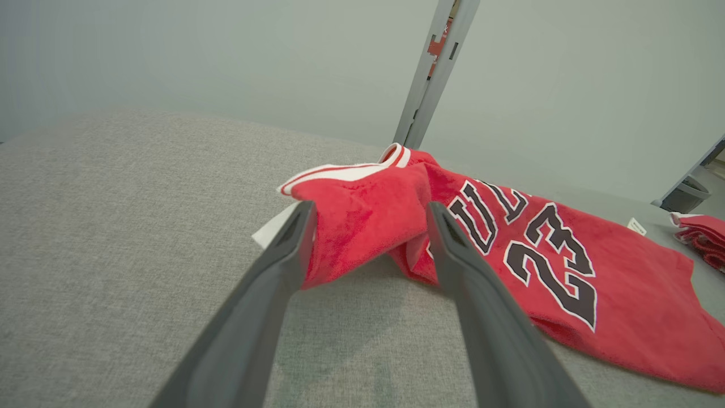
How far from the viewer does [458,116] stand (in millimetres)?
684

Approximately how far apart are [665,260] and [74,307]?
49.3 cm

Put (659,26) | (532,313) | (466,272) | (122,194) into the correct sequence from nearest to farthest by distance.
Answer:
(466,272) < (532,313) < (122,194) < (659,26)

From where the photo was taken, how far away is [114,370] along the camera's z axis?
129 mm

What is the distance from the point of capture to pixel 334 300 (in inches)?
7.28

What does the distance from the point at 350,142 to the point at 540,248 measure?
0.26 m

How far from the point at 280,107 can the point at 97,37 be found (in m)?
0.37

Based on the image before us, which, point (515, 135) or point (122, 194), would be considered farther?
point (515, 135)

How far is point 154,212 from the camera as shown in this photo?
208 mm

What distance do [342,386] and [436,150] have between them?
66.4 cm

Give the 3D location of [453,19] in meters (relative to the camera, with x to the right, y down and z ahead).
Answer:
(0.185, -0.356, 0.554)

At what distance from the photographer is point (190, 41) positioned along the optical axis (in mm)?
534

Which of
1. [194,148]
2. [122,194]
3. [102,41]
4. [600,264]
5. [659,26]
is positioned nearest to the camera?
[122,194]

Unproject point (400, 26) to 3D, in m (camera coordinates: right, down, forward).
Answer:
(0.075, -0.339, 0.551)

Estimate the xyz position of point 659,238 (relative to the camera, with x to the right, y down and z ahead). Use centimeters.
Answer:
(42.4, 6.5, 37.5)

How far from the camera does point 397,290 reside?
202mm

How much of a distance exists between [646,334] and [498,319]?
0.826ft

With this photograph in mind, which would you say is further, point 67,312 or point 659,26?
point 659,26

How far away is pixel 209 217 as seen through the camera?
0.706 feet

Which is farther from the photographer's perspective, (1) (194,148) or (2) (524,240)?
(1) (194,148)

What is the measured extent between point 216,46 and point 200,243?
1.696 ft

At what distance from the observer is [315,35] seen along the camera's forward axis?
0.55m

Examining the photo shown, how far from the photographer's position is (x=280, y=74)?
1.932 ft
